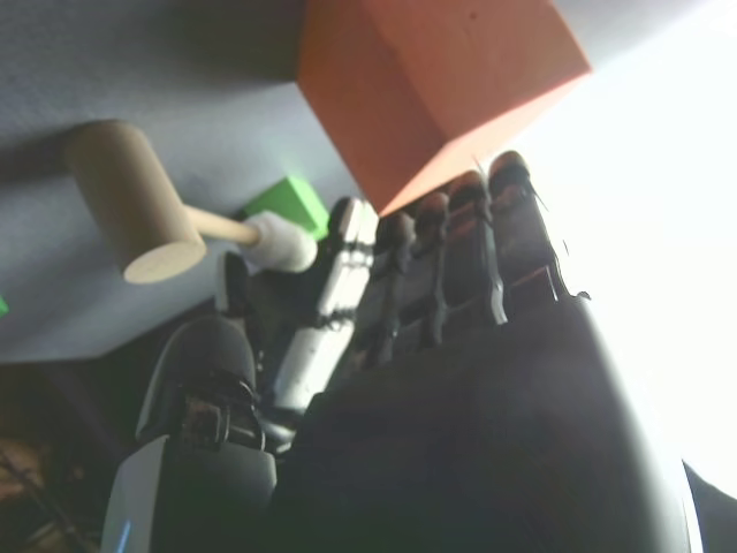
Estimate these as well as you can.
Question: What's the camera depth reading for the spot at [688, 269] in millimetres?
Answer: 616 millimeters

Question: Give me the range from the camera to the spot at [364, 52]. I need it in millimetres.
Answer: 174 millimeters

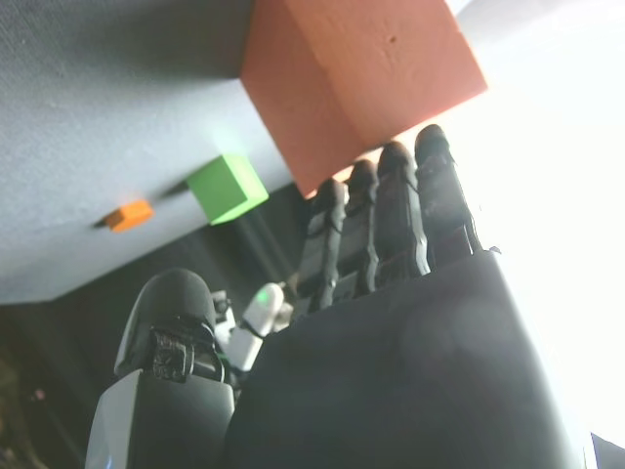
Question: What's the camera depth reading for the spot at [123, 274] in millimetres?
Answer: 837 millimeters

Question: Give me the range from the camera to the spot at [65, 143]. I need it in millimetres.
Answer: 205 millimeters

